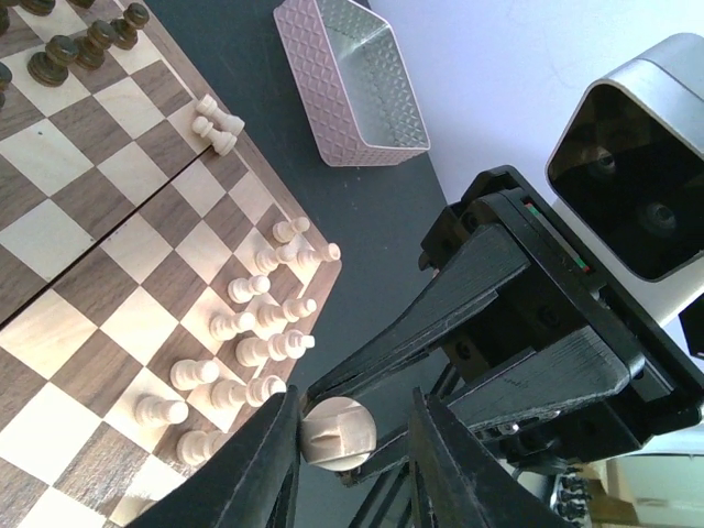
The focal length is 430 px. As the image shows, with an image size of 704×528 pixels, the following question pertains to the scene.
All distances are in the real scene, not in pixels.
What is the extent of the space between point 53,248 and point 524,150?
2.034 ft

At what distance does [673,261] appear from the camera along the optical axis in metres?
0.106

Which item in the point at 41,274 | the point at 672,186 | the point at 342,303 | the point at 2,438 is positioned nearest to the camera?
the point at 672,186

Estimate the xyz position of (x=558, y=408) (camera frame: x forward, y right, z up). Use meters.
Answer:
(0.118, 0.056, -0.039)

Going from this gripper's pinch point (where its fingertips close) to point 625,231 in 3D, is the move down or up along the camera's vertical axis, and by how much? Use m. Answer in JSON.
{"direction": "up", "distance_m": 0.042}

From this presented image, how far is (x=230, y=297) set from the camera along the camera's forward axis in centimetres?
27.1

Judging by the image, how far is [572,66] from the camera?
0.586m

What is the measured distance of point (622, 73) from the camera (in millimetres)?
88

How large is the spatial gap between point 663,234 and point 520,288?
4.4 centimetres

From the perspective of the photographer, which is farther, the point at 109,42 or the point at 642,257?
the point at 109,42

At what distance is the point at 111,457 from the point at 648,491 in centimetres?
345.4

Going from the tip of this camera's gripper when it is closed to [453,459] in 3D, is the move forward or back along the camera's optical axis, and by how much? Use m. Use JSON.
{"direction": "back", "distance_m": 0.033}

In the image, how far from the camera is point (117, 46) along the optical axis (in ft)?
0.825

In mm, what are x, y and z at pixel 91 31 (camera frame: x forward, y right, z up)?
(217, -133, 120)

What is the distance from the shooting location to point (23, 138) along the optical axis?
0.657 ft

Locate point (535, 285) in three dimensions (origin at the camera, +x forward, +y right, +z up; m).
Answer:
(0.135, 0.057, -0.006)

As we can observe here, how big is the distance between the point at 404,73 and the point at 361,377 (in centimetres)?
51.1

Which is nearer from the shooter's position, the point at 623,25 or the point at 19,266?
the point at 19,266

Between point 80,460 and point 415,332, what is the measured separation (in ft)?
0.540

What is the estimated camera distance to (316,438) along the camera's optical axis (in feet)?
0.307

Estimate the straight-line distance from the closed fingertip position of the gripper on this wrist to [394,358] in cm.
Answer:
2.8

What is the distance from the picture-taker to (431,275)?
0.568m

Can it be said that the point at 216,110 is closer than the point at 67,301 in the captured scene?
No

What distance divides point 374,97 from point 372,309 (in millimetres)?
290

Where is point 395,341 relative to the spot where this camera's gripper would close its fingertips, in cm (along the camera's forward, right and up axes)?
(2.6, 1.1, 1.2)

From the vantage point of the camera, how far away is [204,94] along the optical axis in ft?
0.973

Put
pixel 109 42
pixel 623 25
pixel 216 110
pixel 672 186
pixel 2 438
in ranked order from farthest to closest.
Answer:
pixel 623 25 > pixel 216 110 > pixel 109 42 > pixel 2 438 > pixel 672 186
